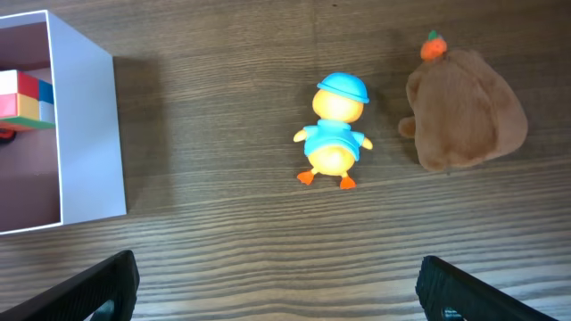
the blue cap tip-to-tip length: 4.2cm
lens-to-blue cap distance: 27.9cm
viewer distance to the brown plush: 24.2cm
